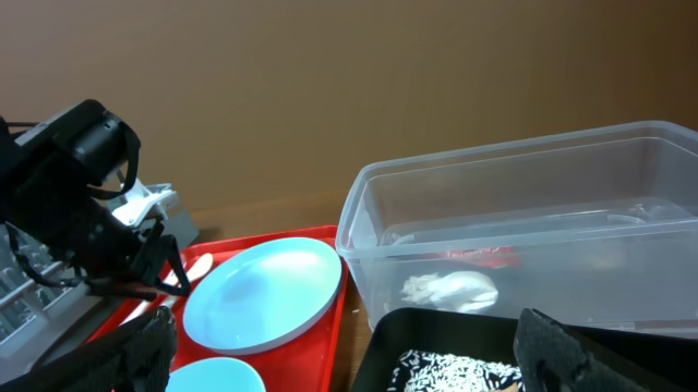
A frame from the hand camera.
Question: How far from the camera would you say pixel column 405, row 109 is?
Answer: Approximately 0.569 m.

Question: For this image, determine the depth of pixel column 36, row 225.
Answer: Approximately 0.292 m.

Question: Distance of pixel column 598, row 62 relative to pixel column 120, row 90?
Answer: Approximately 0.781 m.

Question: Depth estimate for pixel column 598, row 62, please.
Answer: Approximately 0.493 m.

